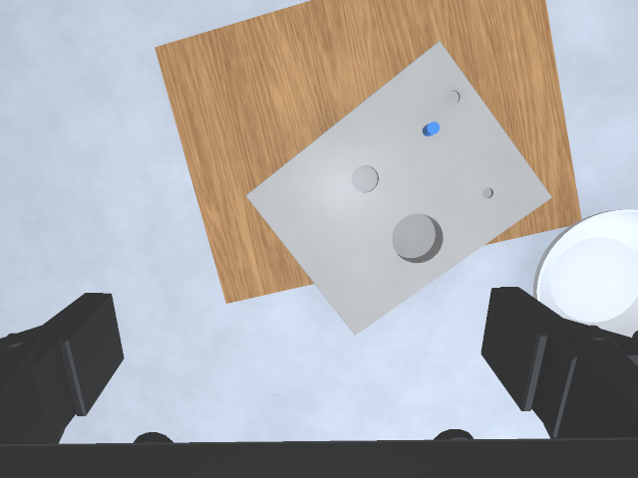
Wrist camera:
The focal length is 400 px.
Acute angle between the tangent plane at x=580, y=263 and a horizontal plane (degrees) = 0
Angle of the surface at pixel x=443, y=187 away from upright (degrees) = 90
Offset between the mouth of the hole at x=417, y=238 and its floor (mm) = 24
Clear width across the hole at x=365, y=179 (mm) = 23
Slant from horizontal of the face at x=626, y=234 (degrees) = 32
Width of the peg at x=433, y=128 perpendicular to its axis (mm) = 10
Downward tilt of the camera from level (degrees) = 82
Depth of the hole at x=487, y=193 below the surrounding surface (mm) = 4
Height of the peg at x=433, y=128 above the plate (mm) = 16
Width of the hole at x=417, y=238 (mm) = 43
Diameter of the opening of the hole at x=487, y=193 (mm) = 9
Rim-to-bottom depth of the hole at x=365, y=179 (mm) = 7
